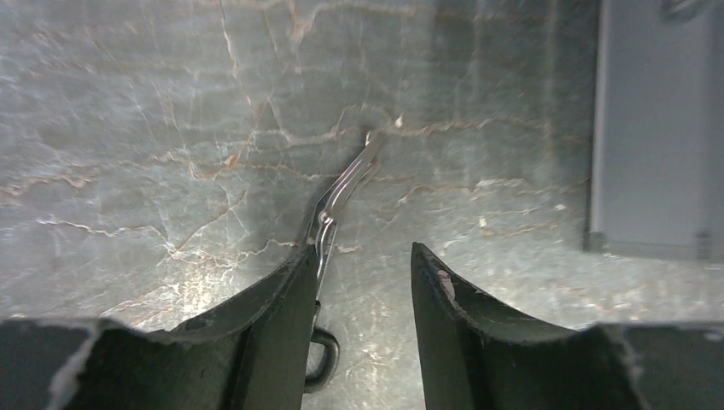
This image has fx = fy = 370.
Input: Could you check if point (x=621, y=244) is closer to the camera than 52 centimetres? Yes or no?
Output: Yes.
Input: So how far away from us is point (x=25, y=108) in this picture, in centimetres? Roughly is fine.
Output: 17 centimetres.
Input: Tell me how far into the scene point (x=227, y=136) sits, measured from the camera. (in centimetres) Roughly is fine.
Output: 19 centimetres.
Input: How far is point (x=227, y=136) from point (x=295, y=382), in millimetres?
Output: 131 millimetres.
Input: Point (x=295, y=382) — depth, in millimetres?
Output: 105 millimetres.
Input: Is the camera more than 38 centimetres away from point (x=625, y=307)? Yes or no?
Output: No.
